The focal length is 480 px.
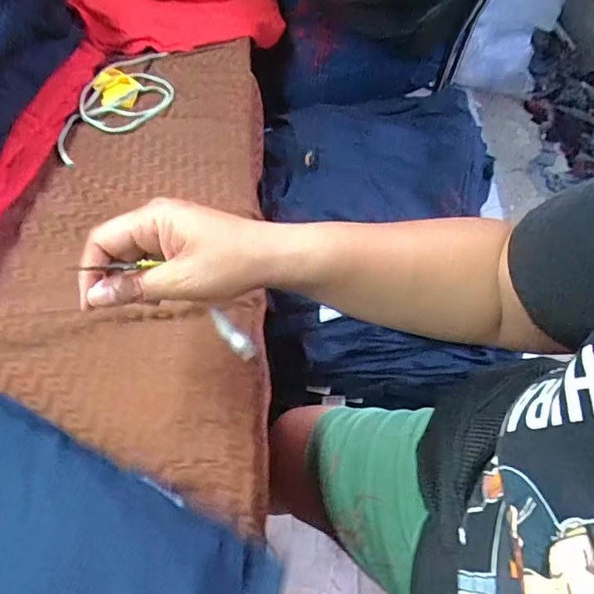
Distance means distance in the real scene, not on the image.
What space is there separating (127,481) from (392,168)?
67.8 centimetres

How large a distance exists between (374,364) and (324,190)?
0.30 m

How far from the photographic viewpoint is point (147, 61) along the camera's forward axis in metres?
0.69

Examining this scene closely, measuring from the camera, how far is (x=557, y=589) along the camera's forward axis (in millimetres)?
203

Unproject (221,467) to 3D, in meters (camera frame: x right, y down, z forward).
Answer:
(-0.054, 0.122, 0.343)

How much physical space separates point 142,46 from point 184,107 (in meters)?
0.17

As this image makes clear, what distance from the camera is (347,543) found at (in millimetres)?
520

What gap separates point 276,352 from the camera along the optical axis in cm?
65.8

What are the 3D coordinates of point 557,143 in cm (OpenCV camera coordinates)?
(86.0, -50.9, 158.5)

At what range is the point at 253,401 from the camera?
1.265ft

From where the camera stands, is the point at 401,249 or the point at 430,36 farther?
the point at 430,36

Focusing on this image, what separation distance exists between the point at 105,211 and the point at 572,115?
1.70 m

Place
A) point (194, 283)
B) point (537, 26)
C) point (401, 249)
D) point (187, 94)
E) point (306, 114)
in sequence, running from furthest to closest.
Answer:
1. point (537, 26)
2. point (306, 114)
3. point (187, 94)
4. point (401, 249)
5. point (194, 283)

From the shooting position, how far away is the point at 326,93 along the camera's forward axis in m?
0.92

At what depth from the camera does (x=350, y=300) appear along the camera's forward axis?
33.0cm

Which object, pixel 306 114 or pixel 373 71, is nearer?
pixel 306 114

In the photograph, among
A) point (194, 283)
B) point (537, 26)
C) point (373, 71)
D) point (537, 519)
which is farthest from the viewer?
point (537, 26)

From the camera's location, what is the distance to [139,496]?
0.919 feet

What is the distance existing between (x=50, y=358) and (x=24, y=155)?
0.30 meters

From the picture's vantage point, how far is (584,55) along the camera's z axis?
2.13 m

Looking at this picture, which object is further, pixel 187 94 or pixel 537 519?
pixel 187 94

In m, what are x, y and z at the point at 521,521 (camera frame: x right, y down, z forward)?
(0.108, 0.108, 0.231)

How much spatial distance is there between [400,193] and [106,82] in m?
0.48
